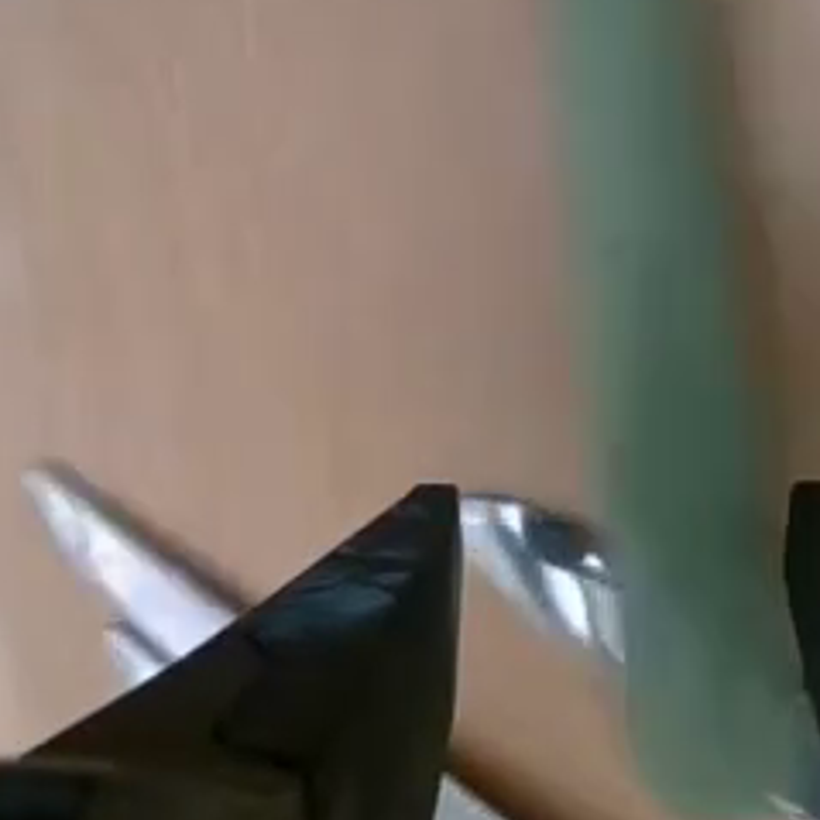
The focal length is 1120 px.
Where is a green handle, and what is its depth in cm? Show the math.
Location: (646, 348)
Edge pixels: (587, 354), (743, 333)
Span in pixels = sqrt((743 - 587)^2 + (354 - 333)^2) = 157 px
Physical span: about 1.7 cm
Distance = focal length * physical span / span in pixels = 1120 * 1.7 / 157 = 12.1 cm
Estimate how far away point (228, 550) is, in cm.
14.9
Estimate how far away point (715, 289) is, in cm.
11.3
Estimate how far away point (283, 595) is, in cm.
8.0
